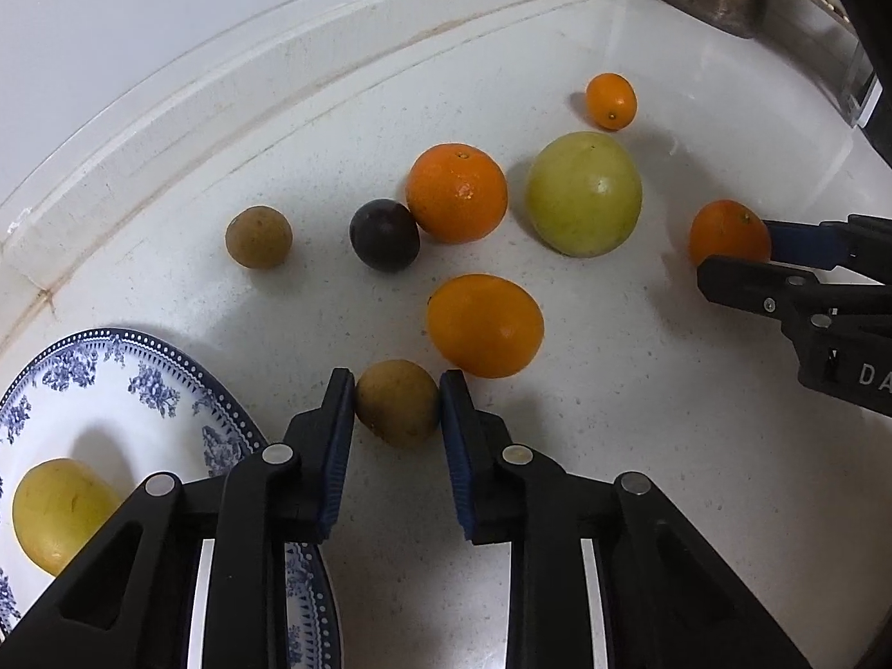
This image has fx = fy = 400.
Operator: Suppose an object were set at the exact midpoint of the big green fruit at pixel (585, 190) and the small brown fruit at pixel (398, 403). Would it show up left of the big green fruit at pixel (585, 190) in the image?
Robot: yes
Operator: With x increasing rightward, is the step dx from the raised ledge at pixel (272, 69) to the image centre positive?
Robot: yes
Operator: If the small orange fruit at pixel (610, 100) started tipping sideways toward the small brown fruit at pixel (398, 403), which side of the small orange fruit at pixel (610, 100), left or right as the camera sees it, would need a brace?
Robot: left
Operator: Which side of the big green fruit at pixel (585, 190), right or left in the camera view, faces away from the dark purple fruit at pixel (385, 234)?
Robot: right
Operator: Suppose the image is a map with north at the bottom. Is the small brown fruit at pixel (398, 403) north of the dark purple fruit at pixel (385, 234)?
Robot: yes
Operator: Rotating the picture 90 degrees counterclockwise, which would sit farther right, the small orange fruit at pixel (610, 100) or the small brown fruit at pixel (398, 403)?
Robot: the small brown fruit
